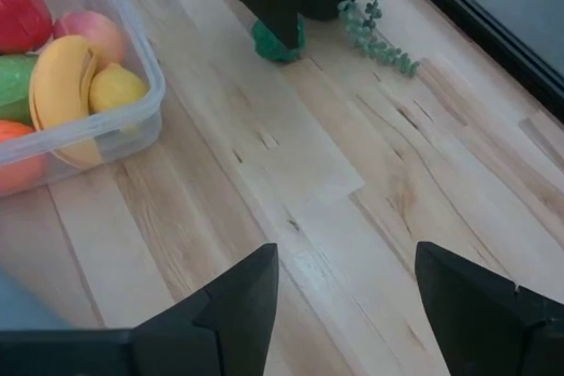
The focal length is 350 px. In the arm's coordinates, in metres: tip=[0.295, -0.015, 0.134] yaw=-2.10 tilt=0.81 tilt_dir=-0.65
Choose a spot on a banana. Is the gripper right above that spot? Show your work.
Banana: pixel (69, 58)
Where the gripper would land: (302, 313)
Gap right in the image: about -0.175 m
Gap up in the image: about 0.161 m
Image right, in the arm's axes = (cos(yaw), sin(yaw)) = (cos(-2.10), sin(-2.10)) = (-0.505, -0.863)
Image up, in the arm's axes = (-sin(yaw), cos(yaw)) = (0.863, -0.505)
Move = gap right * image right + gap up * image up = -0.175 * (-0.505, -0.863) + 0.161 * (0.863, -0.505) = (0.227, 0.070) m
Target = tip + move = (0.295, -0.015) + (0.227, 0.070) = (0.522, 0.055) m
Distance to move = sqrt(0.227^2 + 0.070^2) = 0.238 m
Lined up (within 0.02 m)? 0.238 >= 0.02, so no
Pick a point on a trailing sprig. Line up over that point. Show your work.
Trailing sprig: pixel (389, 55)
Where the gripper would land: (302, 313)
Gap right in the image: about 0.084 m
Gap up in the image: about 0.258 m
Image right, in the arm's axes = (cos(yaw), sin(yaw)) = (cos(-2.10), sin(-2.10)) = (-0.505, -0.863)
Image up, in the arm's axes = (-sin(yaw), cos(yaw)) = (0.863, -0.505)
Move = gap right * image right + gap up * image up = 0.084 * (-0.505, -0.863) + 0.258 * (0.863, -0.505) = (0.180, -0.203) m
Target = tip + move = (0.295, -0.015) + (0.180, -0.203) = (0.475, -0.218) m
Distance to move = sqrt(0.180^2 + (-0.203)^2) = 0.271 m
Lined up before moving (within 0.02 m)? 0.271 >= 0.02, so no
